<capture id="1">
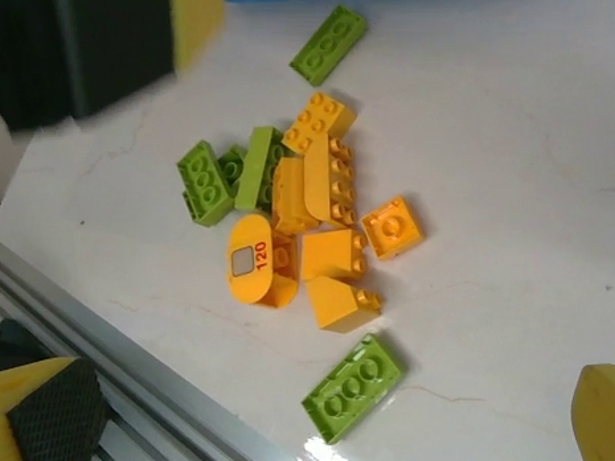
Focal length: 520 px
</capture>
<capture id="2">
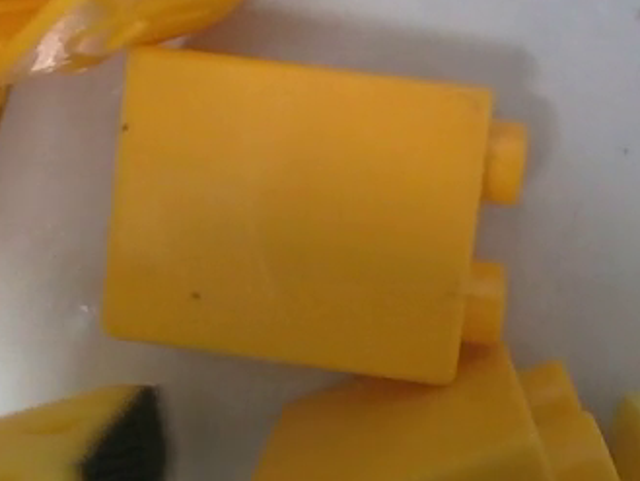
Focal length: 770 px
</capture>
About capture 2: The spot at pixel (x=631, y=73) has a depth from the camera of 8.7 centimeters.
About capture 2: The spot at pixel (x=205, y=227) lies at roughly 8.1 centimeters from the camera.
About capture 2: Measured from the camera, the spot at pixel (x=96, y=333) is 10.1 centimeters away.
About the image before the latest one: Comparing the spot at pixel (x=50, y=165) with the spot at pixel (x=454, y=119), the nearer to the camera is the spot at pixel (x=454, y=119).
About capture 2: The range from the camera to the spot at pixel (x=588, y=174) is 9.0 centimeters.
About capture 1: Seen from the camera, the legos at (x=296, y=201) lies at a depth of 35.2 centimeters.
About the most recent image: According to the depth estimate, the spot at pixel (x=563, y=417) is 8.0 centimeters from the camera.
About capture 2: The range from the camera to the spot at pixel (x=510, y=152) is 7.7 centimeters.
